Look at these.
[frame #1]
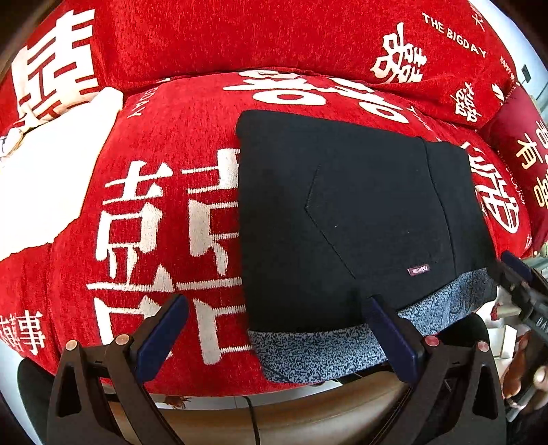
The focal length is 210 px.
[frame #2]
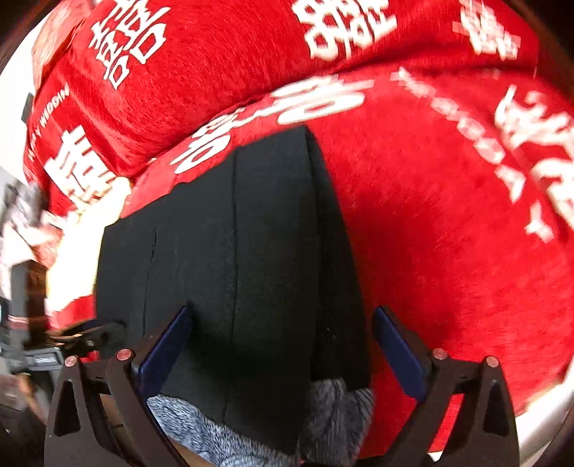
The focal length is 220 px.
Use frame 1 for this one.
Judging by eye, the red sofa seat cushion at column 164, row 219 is 17.5 centimetres from the camera.
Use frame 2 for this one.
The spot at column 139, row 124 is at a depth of 37.9 centimetres.
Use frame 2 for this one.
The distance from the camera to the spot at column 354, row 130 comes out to 20.4 centimetres.
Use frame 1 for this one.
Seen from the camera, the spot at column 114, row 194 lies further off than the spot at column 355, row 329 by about 6.7 centimetres.
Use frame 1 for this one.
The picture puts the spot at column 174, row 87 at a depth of 30.2 centimetres.
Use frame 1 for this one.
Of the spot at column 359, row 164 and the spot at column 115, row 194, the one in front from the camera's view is the spot at column 359, row 164.
